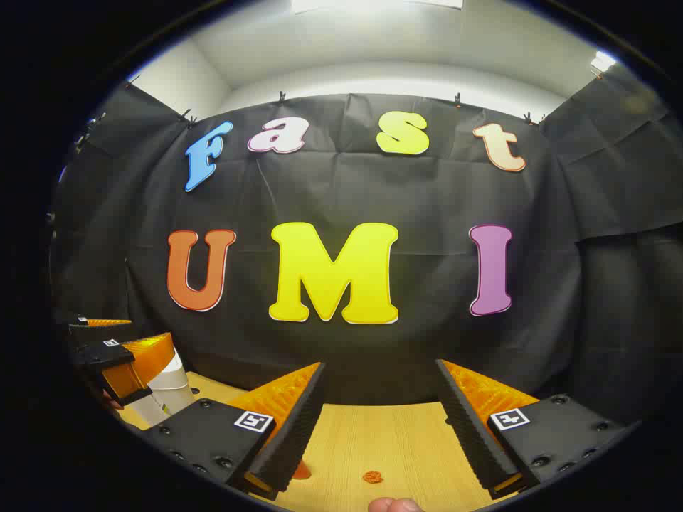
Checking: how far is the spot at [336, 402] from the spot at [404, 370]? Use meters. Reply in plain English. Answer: Straight line: 0.257 m.
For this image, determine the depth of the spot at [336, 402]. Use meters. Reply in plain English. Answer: I'd estimate 0.579 m.
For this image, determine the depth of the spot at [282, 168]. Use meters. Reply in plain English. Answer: 0.673 m, roughly.
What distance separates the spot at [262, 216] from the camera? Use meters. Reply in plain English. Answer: About 0.655 m.
